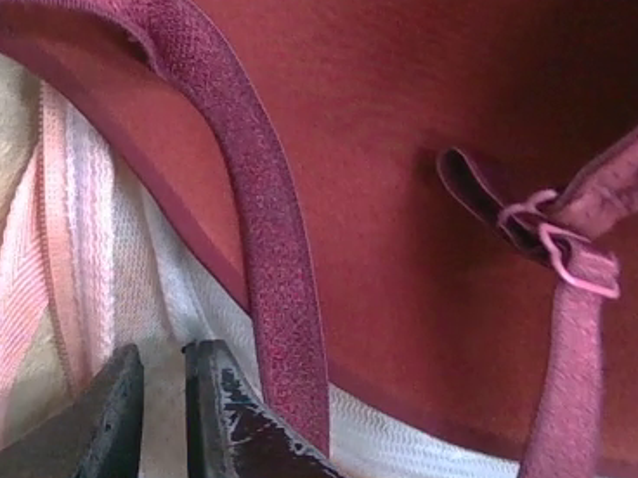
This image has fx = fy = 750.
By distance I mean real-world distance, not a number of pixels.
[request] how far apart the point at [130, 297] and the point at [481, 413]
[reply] 80 millimetres
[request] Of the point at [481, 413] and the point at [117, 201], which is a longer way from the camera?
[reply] the point at [481, 413]
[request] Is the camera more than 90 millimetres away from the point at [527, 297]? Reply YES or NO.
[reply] YES
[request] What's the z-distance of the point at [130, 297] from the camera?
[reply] 130 millimetres
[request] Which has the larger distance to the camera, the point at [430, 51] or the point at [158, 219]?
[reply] the point at [430, 51]
